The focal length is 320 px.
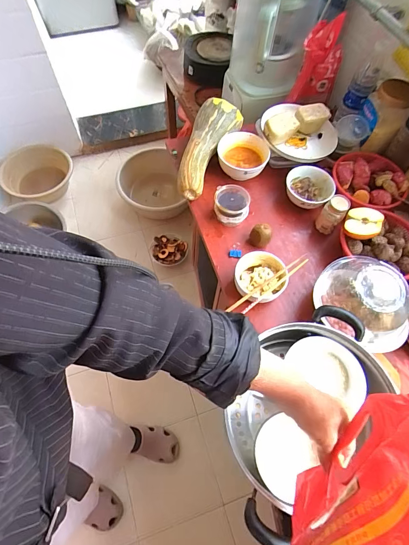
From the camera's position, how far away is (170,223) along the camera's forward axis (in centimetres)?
147.1

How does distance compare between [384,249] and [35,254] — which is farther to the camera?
[384,249]

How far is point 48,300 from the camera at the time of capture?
201 millimetres

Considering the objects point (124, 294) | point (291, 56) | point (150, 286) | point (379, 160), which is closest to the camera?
point (124, 294)

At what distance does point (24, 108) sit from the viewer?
1.457m

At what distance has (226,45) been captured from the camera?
1058mm

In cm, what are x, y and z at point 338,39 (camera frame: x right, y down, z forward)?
(32.3, -56.4, 78.3)

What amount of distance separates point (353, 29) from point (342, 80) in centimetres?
11.2

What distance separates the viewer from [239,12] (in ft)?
3.778

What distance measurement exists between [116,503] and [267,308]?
0.875 meters

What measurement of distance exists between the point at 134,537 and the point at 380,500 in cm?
107.8

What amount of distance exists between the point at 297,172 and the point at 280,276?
290 millimetres

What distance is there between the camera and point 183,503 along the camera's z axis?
1.081m

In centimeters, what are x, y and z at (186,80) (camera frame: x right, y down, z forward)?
(-6.8, -71.3, 120.2)

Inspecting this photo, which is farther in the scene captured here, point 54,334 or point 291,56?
point 291,56

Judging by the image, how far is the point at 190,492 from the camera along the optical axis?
1096 millimetres

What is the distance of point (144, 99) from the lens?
2.029 metres

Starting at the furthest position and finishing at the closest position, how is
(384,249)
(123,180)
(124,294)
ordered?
(123,180) > (384,249) > (124,294)

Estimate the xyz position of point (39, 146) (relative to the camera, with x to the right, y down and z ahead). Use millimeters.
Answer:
(-800, -610, 1570)

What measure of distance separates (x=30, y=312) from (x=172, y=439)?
108.7cm

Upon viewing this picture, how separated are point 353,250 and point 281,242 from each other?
15.1 centimetres

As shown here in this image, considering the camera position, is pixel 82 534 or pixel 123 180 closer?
pixel 82 534

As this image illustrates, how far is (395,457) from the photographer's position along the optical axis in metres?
0.275
